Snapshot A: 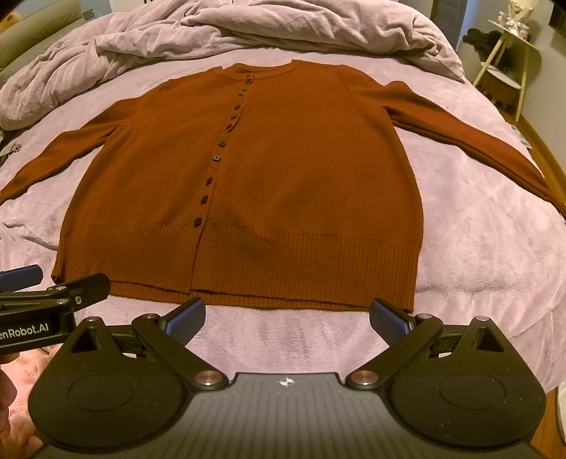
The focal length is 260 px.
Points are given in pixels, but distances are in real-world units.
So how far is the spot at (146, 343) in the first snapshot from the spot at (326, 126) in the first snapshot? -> 34.3 cm
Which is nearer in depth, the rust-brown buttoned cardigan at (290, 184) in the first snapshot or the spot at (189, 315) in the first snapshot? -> The spot at (189, 315) in the first snapshot
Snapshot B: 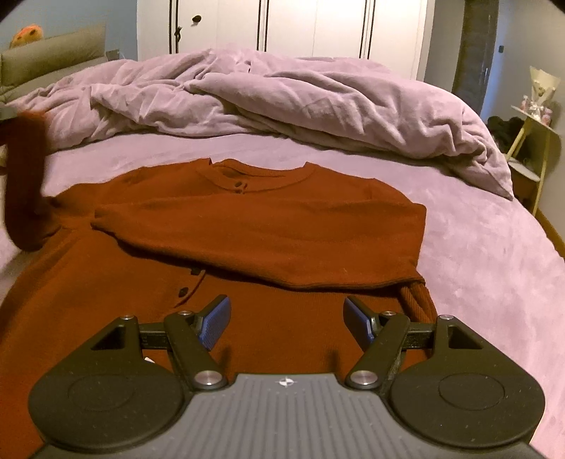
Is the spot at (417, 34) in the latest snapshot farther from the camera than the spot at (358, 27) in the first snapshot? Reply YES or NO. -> YES
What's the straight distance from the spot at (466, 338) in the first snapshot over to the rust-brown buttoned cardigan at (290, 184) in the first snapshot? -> 23.9 cm
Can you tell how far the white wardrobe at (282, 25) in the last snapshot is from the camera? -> 149.9 cm
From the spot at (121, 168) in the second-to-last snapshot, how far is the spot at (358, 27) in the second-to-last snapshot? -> 60.3 cm
